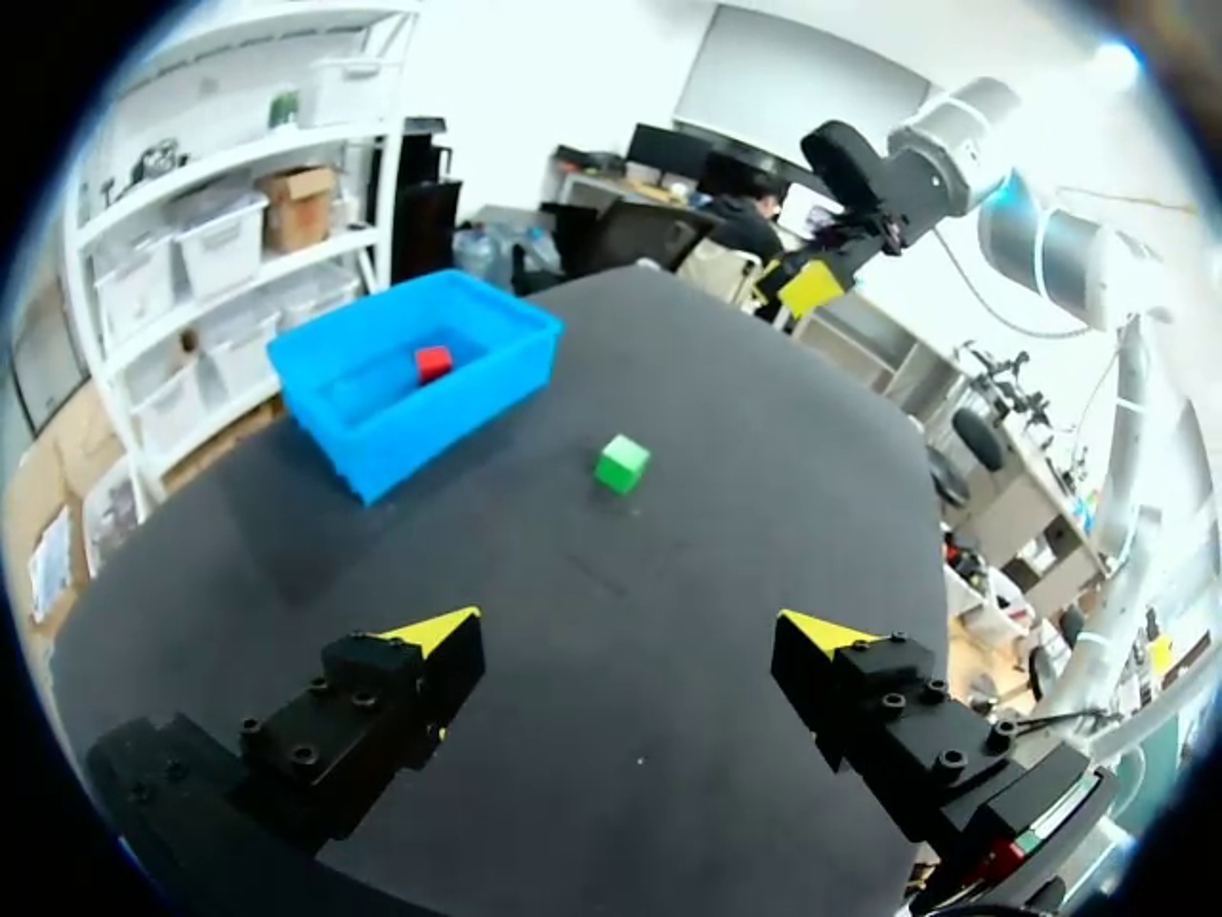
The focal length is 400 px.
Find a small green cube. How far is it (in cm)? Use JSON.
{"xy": [621, 463], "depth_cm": 31.1}
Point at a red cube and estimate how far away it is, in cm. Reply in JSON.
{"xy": [434, 362], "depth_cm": 32.1}
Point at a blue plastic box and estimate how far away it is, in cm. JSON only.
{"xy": [346, 367], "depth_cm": 31.4}
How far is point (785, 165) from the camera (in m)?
2.200
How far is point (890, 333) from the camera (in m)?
2.233
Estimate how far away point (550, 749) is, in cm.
17.9
